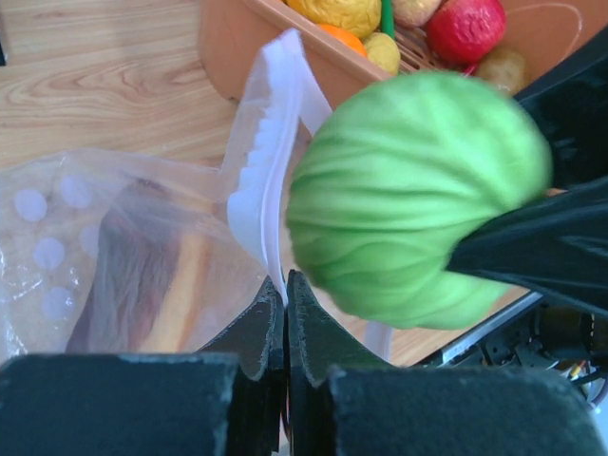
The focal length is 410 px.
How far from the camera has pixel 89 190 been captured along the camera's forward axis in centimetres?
33.5

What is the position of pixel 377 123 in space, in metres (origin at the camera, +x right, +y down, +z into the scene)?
(0.023, -0.033, 0.131)

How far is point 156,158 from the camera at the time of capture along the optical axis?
372 millimetres

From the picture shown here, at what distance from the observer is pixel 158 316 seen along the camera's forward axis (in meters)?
0.314

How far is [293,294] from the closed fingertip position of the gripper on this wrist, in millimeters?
31

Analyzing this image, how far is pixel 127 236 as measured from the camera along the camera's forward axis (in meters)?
0.327

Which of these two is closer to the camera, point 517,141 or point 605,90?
point 517,141

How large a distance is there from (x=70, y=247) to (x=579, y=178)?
343 millimetres

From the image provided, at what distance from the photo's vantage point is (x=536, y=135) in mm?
135

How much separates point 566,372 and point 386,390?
1.960 feet

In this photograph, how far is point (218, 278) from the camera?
0.318 meters

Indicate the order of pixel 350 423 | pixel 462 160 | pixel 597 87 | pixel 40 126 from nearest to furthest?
1. pixel 350 423
2. pixel 462 160
3. pixel 597 87
4. pixel 40 126

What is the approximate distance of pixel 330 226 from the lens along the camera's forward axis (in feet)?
0.446

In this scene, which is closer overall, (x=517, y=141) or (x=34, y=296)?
(x=517, y=141)

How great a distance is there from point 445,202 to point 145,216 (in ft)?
0.869

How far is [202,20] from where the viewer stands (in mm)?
330

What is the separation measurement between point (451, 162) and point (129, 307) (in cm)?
27.8

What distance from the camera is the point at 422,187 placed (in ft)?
0.412

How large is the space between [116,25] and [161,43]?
44 mm

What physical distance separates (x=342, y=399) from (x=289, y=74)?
0.147m

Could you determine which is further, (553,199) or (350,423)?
(553,199)

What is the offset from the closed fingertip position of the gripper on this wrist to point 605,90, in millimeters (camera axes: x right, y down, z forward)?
(119, -70, 7)

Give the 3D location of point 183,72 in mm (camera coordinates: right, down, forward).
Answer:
(-119, -153, 400)

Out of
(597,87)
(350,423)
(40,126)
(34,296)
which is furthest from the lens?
(40,126)

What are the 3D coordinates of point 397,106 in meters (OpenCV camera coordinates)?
(0.029, -0.038, 0.131)

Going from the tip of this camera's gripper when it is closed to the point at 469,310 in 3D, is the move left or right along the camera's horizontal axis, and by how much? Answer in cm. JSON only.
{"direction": "right", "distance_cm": 6.6}

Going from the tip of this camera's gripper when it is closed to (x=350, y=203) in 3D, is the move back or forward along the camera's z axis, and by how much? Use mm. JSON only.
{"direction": "back", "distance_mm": 18}
